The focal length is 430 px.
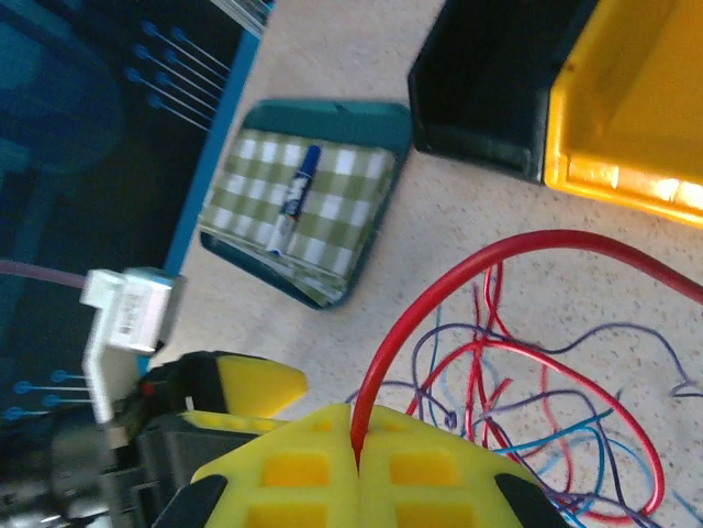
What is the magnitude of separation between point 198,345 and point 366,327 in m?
0.274

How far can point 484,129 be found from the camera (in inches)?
14.40

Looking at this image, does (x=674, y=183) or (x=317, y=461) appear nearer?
(x=317, y=461)

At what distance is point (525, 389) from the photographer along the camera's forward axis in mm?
297

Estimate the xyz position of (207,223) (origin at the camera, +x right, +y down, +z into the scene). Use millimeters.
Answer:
(-201, -61, 590)

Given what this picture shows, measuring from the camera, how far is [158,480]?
174 millimetres

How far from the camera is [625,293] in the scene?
274 mm

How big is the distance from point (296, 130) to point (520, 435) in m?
0.415

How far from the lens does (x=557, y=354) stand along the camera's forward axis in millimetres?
290

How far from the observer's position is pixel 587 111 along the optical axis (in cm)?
27.2

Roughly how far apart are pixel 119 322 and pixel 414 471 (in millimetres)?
184

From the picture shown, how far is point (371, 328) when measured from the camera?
0.394 metres

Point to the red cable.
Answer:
[484, 259]

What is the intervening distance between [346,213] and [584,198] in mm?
218

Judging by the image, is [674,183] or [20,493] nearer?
[20,493]

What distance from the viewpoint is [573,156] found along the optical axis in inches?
10.63

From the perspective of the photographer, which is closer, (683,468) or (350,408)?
(350,408)

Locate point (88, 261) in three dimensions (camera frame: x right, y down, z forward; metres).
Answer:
(-0.381, -0.010, 0.614)
